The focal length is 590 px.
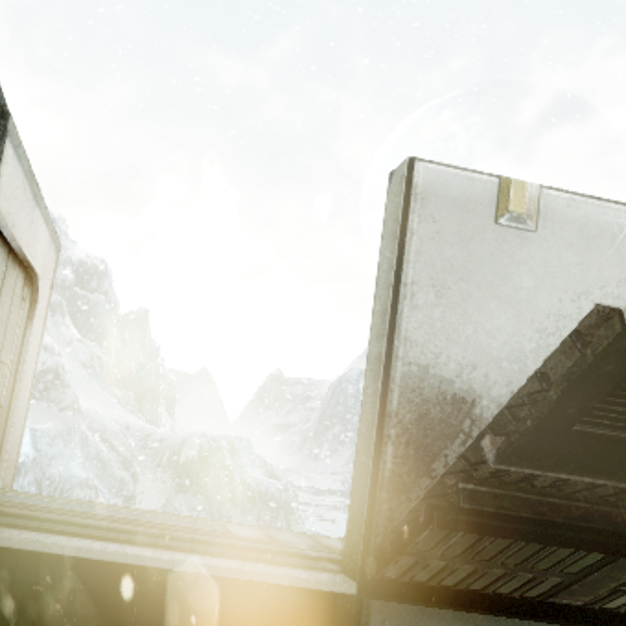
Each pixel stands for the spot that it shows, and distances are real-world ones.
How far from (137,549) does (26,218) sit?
4.94 ft

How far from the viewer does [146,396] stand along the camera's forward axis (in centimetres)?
4220

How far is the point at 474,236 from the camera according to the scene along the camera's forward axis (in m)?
2.01

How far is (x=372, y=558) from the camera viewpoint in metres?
1.69

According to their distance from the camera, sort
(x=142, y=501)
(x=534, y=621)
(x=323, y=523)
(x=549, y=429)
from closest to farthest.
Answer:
1. (x=549, y=429)
2. (x=534, y=621)
3. (x=142, y=501)
4. (x=323, y=523)

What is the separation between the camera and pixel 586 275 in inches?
83.1

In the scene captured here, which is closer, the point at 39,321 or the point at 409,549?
the point at 409,549

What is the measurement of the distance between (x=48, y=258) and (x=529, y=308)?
230 cm

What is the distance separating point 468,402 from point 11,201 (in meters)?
1.74

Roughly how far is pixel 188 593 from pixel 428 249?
1982mm

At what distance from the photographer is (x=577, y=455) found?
1.24 m

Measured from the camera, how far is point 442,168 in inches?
79.7

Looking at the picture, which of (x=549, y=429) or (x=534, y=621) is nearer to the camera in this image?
(x=549, y=429)

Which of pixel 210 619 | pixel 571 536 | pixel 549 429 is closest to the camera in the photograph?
pixel 549 429

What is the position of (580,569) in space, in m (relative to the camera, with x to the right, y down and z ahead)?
(0.66, 0.66, 1.61)

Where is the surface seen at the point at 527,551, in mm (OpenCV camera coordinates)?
(508, 589, 1526)

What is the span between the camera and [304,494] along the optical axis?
2528 inches

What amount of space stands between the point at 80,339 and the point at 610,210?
41435mm

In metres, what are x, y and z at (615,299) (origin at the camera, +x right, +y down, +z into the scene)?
(0.95, -0.03, 2.13)

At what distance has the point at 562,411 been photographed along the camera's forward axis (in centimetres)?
115

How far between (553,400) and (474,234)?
38.6 inches

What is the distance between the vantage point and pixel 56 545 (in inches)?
57.4

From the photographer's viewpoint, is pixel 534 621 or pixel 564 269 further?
pixel 564 269
